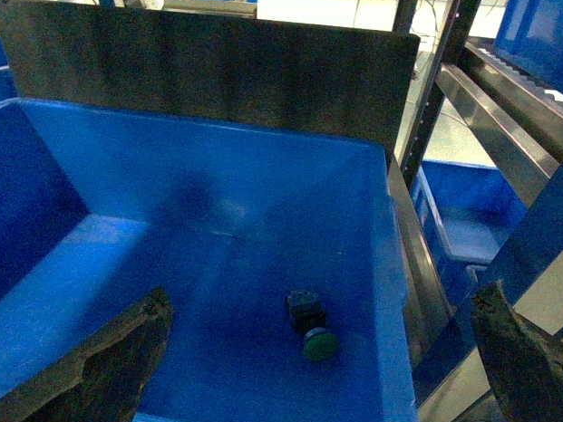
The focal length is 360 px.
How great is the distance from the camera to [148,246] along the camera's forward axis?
48.9cm

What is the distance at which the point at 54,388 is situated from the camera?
6.5 centimetres

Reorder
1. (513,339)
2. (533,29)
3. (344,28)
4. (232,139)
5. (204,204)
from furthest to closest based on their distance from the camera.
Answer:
(533,29), (204,204), (232,139), (344,28), (513,339)

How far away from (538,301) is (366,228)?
0.137m

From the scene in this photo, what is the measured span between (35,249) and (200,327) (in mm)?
256

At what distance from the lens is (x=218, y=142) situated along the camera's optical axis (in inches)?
16.85

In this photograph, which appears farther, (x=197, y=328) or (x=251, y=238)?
(x=251, y=238)

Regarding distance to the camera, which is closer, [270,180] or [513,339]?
[513,339]

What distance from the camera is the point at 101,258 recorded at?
1.543ft

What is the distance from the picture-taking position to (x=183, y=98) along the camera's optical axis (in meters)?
0.428

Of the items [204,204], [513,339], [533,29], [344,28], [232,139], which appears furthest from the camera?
[533,29]

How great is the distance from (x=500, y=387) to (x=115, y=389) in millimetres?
88

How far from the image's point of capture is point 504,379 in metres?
0.082

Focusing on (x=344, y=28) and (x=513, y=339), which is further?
(x=344, y=28)

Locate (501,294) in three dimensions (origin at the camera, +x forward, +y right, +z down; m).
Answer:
(0.087, 0.053, 0.020)

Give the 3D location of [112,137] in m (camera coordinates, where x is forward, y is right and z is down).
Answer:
(0.453, -0.207, -0.091)

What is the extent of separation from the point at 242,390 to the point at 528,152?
38.4 centimetres

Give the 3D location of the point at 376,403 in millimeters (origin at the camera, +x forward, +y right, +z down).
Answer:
(183, 48, 98)

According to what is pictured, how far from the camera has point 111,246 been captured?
1.597 feet

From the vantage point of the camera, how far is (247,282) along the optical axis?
44.7cm

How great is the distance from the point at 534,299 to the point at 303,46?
30.4cm

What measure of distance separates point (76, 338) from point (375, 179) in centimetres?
34.6

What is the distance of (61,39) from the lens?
421 millimetres
